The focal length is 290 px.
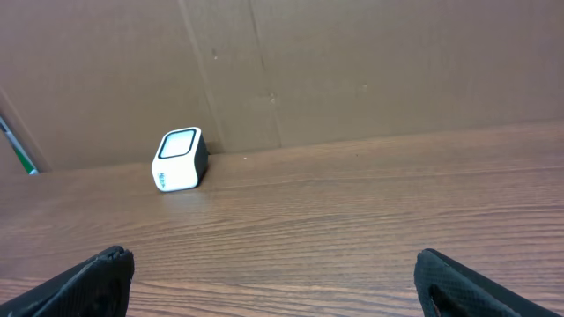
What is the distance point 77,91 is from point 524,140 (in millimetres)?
979

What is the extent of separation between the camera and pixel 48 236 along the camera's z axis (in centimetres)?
51.1

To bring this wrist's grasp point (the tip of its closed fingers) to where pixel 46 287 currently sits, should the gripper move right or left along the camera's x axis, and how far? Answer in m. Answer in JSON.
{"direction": "left", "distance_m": 0.053}

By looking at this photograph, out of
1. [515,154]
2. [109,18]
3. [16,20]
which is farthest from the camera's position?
[16,20]

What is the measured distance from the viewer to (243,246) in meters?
0.387

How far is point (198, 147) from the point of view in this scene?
0.595m

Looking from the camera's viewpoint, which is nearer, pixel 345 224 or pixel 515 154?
pixel 345 224

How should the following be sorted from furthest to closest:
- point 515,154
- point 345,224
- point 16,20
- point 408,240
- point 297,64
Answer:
point 16,20 > point 297,64 > point 515,154 > point 345,224 > point 408,240

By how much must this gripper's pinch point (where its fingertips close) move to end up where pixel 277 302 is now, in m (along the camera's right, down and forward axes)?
(-0.002, 0.117, 0.203)

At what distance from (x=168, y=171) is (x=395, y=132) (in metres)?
0.467

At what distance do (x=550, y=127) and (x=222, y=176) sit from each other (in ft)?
2.009

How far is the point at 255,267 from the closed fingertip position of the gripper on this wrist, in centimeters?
27.4

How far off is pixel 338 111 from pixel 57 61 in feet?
2.285

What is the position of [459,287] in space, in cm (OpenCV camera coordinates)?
(4.7, 3.4, 7.3)

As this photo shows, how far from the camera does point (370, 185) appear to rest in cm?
45.4

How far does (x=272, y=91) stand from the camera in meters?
0.613

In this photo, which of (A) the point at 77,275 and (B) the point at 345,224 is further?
(B) the point at 345,224

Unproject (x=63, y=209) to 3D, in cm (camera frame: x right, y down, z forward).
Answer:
(-46.0, 11.0, 60.1)

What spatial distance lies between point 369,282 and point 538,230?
19.8cm

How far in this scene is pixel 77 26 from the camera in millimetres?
643

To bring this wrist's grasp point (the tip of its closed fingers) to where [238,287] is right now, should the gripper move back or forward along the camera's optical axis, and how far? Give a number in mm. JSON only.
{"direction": "forward", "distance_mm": 231}

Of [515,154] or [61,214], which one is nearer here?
[515,154]

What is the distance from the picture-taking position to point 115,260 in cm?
8.4

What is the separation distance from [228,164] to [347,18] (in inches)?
14.95

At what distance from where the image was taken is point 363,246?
1.124ft

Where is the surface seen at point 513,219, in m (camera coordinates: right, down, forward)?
(0.275, 0.073, 0.332)

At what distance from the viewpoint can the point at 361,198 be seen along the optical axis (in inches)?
16.84
